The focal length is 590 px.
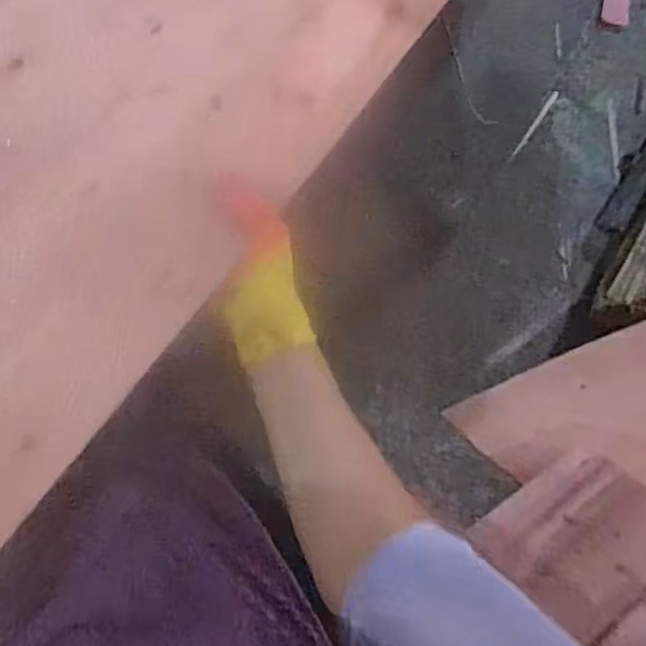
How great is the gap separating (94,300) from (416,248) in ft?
3.797

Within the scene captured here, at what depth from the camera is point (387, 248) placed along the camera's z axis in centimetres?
151.1

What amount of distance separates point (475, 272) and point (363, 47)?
0.976 metres

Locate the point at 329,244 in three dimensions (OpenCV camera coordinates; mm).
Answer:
(7, -202, 1476)

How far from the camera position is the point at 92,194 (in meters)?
0.488

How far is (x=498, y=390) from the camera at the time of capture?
61.40 inches

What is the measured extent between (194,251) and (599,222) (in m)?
1.339

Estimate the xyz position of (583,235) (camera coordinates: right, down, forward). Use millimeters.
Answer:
(617, -235, 1574)

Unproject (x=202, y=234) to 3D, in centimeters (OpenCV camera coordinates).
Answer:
(-10.8, -7.9, 50.6)

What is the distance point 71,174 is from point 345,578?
0.382 metres

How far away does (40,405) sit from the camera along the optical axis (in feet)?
1.361

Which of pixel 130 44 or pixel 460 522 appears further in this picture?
pixel 460 522

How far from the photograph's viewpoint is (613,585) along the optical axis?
113.8 cm

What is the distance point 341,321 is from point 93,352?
1085 millimetres

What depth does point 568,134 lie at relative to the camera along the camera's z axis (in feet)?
5.138

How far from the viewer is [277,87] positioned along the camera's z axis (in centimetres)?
59.9

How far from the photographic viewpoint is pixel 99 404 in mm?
426

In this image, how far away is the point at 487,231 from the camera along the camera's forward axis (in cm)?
154.4

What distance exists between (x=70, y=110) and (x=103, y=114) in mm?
32
